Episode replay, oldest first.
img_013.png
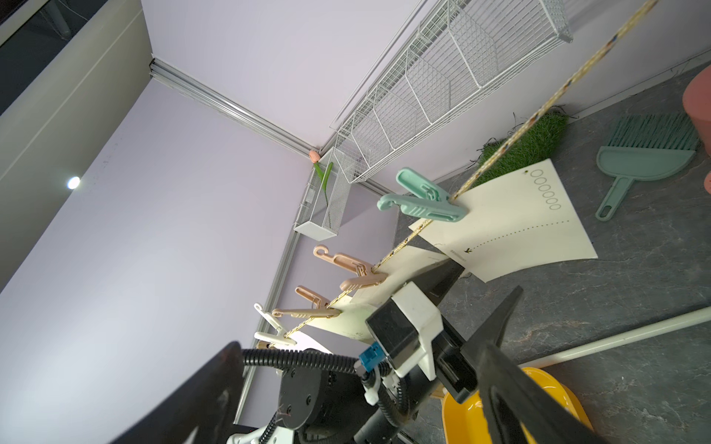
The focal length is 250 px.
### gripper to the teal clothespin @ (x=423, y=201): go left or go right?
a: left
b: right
b

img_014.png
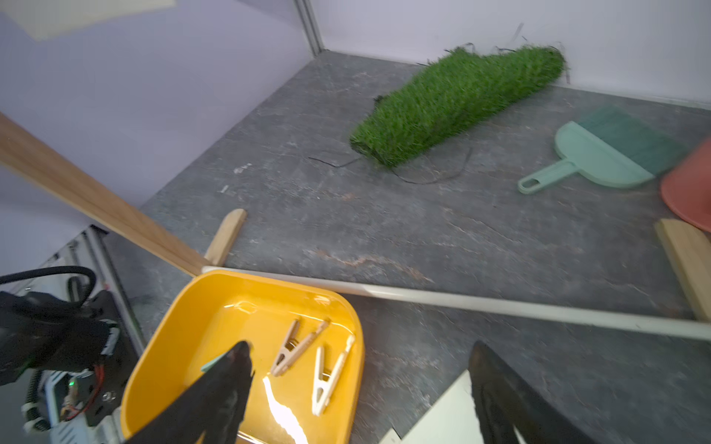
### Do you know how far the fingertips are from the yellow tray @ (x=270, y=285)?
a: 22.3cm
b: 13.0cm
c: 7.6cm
a

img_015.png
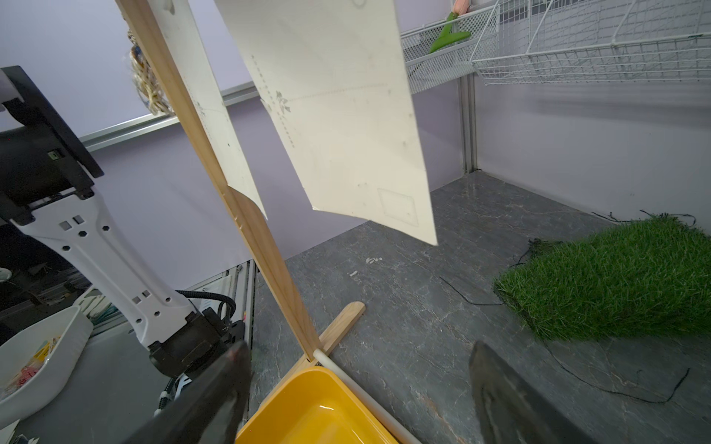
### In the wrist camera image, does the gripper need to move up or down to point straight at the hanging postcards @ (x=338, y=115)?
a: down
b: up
b

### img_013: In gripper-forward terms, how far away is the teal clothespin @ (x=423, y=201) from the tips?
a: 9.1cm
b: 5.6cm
a

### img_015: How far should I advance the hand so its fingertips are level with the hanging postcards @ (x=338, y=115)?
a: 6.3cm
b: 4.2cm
a

